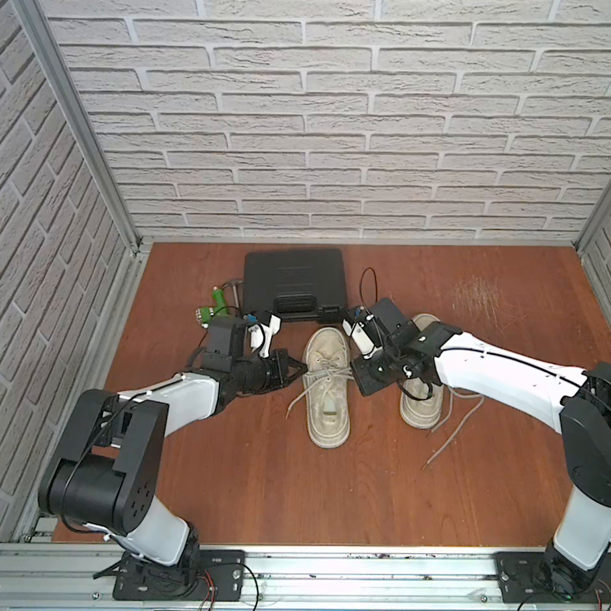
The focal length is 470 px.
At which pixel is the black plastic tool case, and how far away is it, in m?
(303, 281), 1.101 m
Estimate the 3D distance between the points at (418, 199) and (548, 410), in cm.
75.3
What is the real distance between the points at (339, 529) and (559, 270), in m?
0.815
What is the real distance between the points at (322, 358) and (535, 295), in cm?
55.3
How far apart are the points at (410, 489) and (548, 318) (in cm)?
51.8
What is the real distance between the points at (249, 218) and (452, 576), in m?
0.890
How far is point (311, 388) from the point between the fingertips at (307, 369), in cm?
3.8
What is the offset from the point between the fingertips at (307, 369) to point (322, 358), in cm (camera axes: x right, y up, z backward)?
2.7, 1.5, -4.3
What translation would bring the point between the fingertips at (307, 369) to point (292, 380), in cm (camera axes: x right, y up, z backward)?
-2.5, -1.0, 5.8
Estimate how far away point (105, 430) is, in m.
0.517
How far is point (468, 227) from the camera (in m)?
1.243
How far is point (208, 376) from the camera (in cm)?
68.2
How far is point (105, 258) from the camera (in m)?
1.143
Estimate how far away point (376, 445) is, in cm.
89.7
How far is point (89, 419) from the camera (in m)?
0.483
